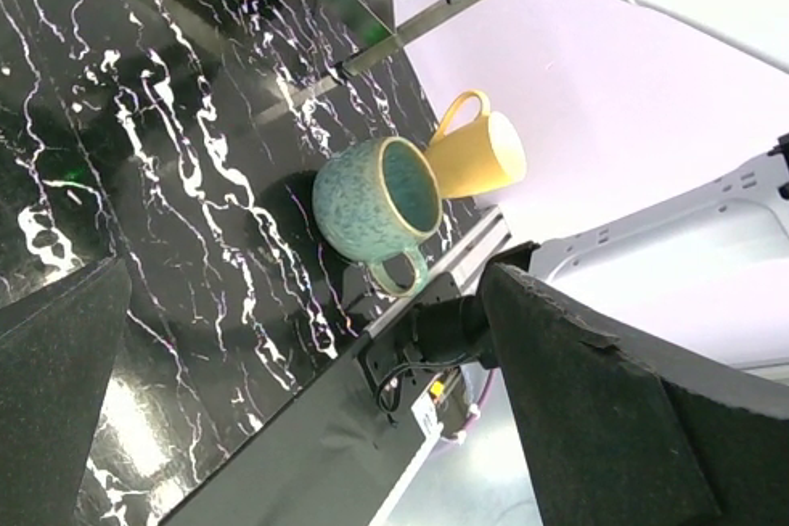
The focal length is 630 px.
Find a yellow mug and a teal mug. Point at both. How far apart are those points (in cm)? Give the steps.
Yellow mug: pixel (474, 160), depth ≈ 68.1 cm
Teal mug: pixel (378, 211), depth ≈ 51.4 cm
Gap across the image ≈ 13.2 cm
Depth gap = 68.1 − 51.4 = 16.7 cm
Straight-line distance = √(gap across the image² + depth gap²) = √(13.2² + 16.7²) = 21.3 cm
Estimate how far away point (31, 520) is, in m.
0.099
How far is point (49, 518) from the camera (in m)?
0.106
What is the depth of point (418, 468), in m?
0.560
